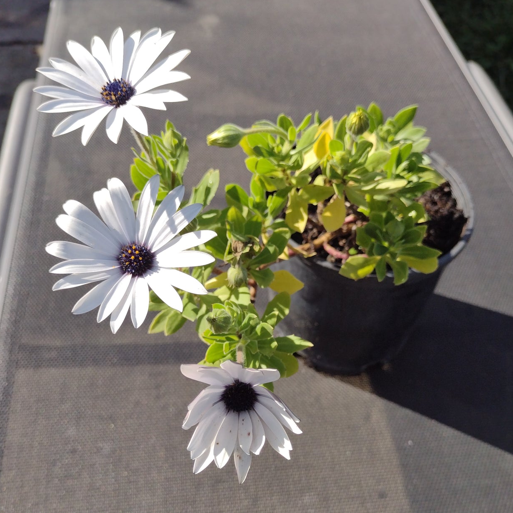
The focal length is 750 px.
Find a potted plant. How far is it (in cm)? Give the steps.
Location: (357, 225)
Opposite edges: (331, 119), (386, 360)
Size in the image = sqrt((386 - 331)^2 + (360 - 119)^2) = 247 px
True size ≈ 15.4 cm
Depth = focal length * true size / size in the image = 750 * 15.4 / 247 = 46.8 cm
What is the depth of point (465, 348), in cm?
60.6
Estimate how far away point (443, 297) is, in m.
0.634
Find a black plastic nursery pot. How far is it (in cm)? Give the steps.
Location: (364, 303)
Opposite edges: (303, 352), (472, 214)
Size in the image = sqrt((472 - 303)^2 + (352 - 214)^2) = 218 px
True size ≈ 15.0 cm
Depth = focal length * true size / size in the image = 750 * 15.0 / 218 = 51.6 cm
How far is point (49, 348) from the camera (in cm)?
59.4
